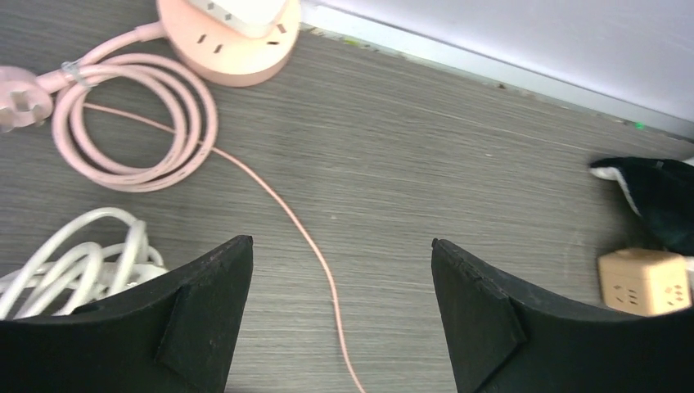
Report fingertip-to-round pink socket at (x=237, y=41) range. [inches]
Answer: 7.4
